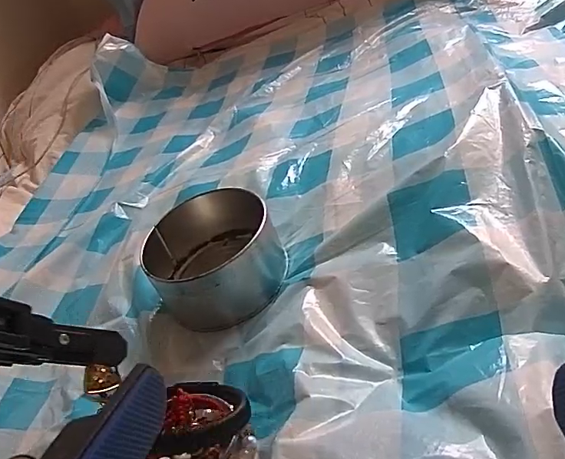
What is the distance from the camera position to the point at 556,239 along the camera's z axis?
223 millimetres

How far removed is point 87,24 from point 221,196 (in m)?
1.175

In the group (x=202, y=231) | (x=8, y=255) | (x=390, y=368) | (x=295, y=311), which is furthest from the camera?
(x=8, y=255)

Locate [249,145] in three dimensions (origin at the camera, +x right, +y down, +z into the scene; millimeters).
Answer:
(-38, -93, 520)

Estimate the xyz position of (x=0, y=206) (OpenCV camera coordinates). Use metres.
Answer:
(-0.431, -0.035, 0.624)

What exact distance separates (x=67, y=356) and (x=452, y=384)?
18.4 cm

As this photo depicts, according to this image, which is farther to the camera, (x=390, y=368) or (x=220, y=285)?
(x=220, y=285)

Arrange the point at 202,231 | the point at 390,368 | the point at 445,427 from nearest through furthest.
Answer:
the point at 445,427 → the point at 390,368 → the point at 202,231

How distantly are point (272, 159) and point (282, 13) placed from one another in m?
0.586

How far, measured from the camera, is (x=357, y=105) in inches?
19.14

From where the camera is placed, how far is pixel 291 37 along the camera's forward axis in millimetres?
853

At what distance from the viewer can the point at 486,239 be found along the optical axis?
0.243 meters

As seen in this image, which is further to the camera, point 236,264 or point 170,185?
point 170,185

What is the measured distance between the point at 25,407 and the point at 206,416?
199 mm

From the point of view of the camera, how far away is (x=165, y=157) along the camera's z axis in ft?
2.062

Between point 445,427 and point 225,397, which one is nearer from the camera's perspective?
point 445,427

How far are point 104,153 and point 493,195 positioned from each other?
1.972 ft

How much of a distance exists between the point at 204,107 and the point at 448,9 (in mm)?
418

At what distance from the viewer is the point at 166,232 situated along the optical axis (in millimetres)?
360

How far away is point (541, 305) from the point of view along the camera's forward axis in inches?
7.91

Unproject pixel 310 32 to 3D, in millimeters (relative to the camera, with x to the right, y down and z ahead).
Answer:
(43, -369, 832)

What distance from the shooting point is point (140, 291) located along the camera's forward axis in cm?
37.6

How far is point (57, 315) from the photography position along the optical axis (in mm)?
412
